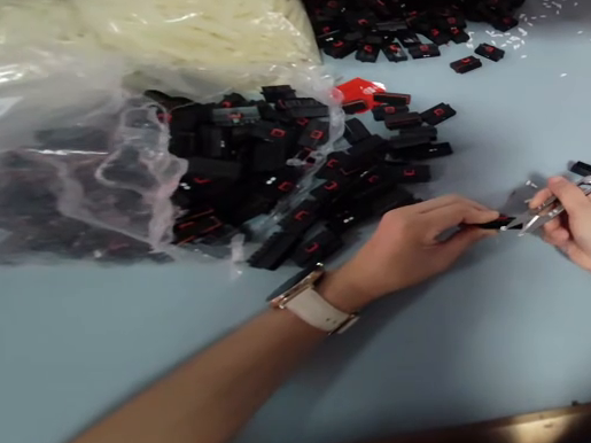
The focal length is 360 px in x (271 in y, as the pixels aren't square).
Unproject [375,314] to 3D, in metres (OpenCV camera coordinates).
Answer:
(0.053, 0.100, 0.344)

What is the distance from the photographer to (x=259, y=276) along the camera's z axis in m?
0.383

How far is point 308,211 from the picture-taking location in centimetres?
39.6

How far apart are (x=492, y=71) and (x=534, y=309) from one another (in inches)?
14.41

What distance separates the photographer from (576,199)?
257mm

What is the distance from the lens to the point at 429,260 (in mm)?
297

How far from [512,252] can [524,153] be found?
0.471 feet

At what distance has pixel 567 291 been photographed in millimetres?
296

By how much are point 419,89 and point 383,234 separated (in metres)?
0.255

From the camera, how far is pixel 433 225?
0.280 metres

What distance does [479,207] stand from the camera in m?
0.294

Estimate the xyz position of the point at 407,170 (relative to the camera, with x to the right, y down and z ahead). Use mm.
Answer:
(82, -56, 378)

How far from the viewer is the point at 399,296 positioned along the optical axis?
346mm

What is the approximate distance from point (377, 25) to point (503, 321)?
0.461m

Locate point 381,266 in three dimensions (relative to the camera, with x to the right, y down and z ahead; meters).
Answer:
(0.049, 0.046, 0.298)

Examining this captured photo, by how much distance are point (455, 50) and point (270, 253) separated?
0.360 meters

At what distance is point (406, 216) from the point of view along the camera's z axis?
0.290m
